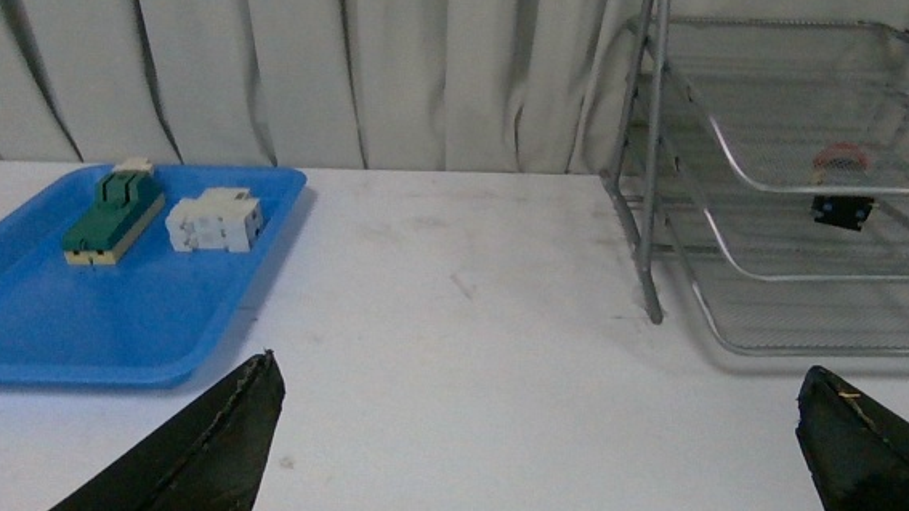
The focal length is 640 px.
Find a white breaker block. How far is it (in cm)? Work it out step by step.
Pixel: (217, 221)
Edges: (165, 220), (262, 220)
Span in pixels = 262 - 165 = 97 px
True span ~ 8.5 cm
Depth = focal length * true span / span in pixels = 640 * 8.5 / 97 = 56.1 cm
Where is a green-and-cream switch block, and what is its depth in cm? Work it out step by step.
Pixel: (111, 213)
Edges: (74, 263), (151, 170)
Span in pixels = sqrt((151 - 74)**2 + (263 - 170)**2) = 121 px
True span ~ 12.1 cm
Depth = focal length * true span / span in pixels = 640 * 12.1 / 121 = 64.0 cm
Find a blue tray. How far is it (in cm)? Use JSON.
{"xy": [121, 295], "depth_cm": 54.3}
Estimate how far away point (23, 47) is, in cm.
68.7
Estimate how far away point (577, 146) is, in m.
0.735
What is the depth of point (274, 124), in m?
0.722
